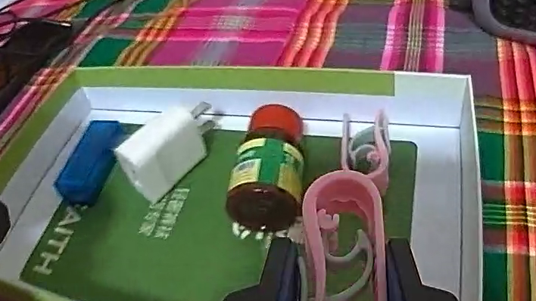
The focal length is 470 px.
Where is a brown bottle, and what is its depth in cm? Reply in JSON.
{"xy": [265, 176], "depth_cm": 18.8}
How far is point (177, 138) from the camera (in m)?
0.22
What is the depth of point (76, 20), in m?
0.39
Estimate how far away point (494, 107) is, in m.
0.25
